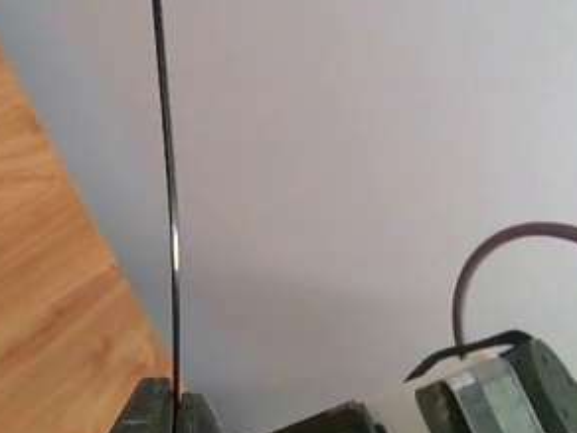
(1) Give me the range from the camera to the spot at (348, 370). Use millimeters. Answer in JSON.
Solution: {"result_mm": 883}
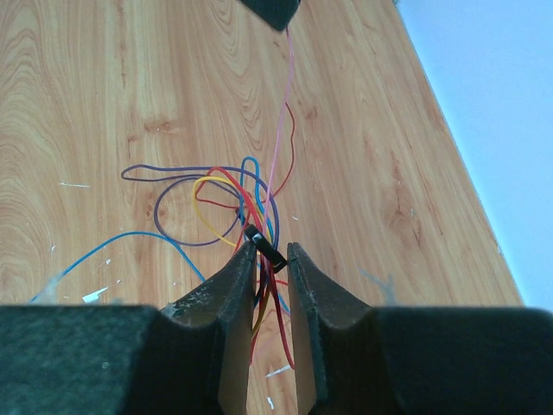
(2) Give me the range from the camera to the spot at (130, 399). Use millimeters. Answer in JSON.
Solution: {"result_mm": 28}
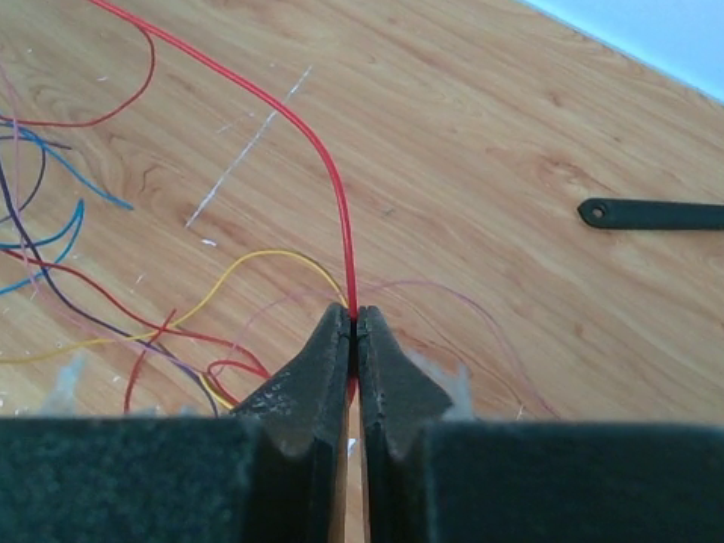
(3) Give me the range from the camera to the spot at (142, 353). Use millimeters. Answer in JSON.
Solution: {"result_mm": 334}
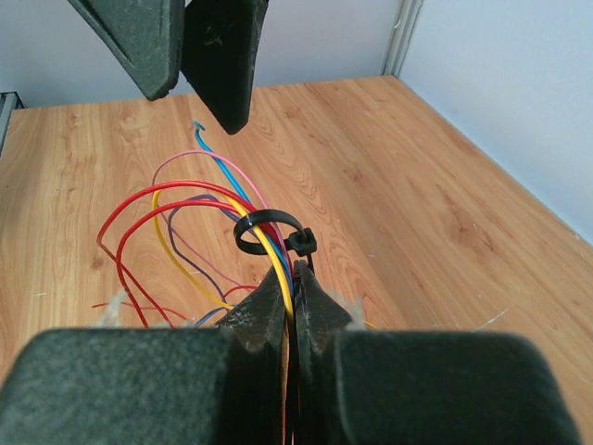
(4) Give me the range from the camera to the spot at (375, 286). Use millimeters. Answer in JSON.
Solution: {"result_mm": 397}
